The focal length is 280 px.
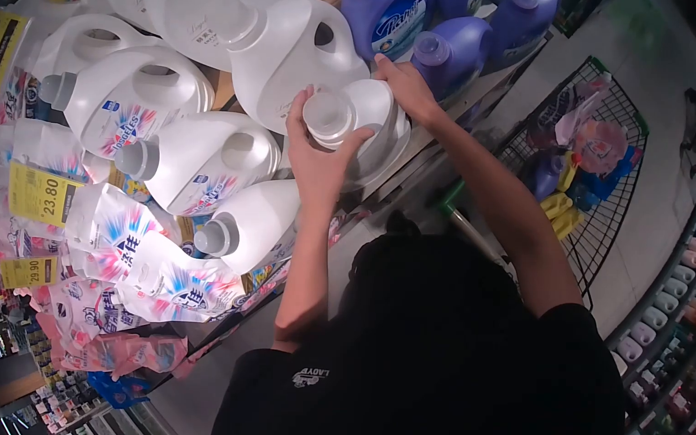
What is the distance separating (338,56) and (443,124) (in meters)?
0.216

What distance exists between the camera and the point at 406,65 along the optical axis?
0.376m

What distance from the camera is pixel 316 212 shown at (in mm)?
368

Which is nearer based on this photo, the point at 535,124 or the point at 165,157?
the point at 165,157

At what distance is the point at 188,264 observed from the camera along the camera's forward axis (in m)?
0.481

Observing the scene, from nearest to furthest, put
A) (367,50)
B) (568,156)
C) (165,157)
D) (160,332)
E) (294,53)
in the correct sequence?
(294,53) → (165,157) → (367,50) → (568,156) → (160,332)

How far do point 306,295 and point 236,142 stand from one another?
317 mm

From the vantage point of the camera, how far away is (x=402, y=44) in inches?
18.58

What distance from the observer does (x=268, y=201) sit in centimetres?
45.7

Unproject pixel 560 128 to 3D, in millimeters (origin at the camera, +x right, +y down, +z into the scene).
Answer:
(590, -256, 584)

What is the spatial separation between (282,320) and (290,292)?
0.164 ft

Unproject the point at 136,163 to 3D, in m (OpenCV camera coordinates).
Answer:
(-0.312, -0.085, 0.322)

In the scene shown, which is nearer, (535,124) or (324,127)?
(324,127)

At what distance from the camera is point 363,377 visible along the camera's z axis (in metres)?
1.546

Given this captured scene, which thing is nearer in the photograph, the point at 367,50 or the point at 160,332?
the point at 367,50

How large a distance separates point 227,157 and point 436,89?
40.4 cm

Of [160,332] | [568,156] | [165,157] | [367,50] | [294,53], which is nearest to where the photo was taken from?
[294,53]

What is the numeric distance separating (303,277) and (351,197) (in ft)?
1.005

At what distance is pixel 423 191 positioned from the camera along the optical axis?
1454 millimetres

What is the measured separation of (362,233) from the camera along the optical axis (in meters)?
1.432

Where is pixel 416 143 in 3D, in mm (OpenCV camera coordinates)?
(161, -177, 636)

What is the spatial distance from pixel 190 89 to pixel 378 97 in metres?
0.340

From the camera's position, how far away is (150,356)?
72.3 centimetres
